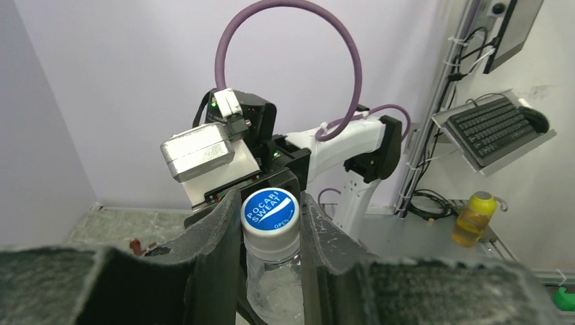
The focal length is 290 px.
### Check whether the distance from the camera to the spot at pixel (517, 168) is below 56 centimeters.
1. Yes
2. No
2.

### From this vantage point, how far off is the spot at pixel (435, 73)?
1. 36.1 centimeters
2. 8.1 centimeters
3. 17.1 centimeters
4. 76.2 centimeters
4.

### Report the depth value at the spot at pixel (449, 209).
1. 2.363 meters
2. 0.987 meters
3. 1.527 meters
2.

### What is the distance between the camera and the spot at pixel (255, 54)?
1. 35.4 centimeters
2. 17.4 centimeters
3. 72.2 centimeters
3.

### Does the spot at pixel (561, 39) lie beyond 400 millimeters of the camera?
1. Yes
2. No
1.

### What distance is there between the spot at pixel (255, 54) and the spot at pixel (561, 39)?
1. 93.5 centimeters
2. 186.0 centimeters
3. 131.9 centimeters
1.

